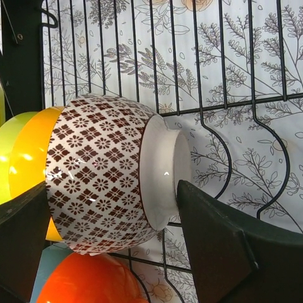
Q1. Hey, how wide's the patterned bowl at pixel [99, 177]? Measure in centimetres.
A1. ~7.2 cm.

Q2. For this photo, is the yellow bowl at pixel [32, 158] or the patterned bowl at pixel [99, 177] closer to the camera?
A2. The patterned bowl.

